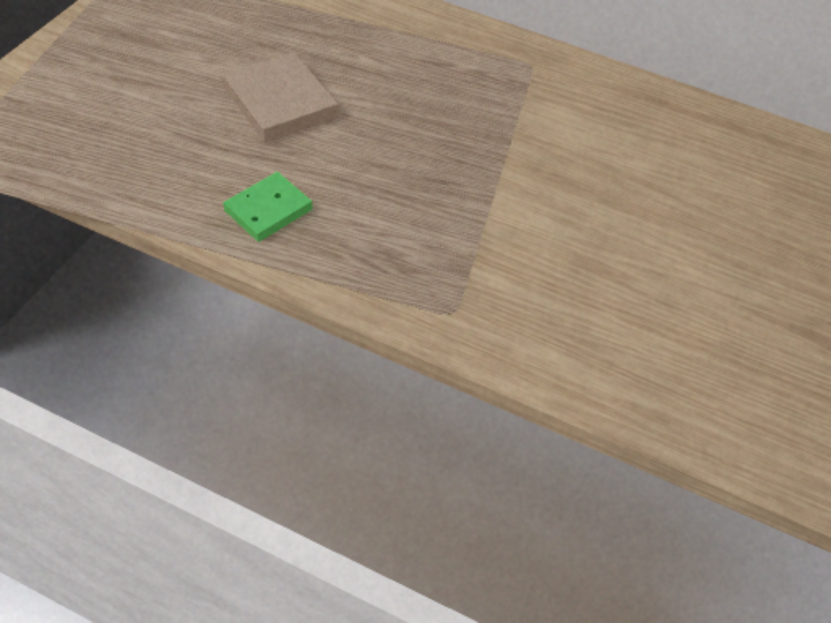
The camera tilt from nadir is 36 degrees.
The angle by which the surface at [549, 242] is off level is 0 degrees.
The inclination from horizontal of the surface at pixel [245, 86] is 1 degree.
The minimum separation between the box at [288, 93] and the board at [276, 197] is 0.062 m.
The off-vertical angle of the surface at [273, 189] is 88 degrees.
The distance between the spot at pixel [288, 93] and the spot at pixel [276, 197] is 0.160 m.
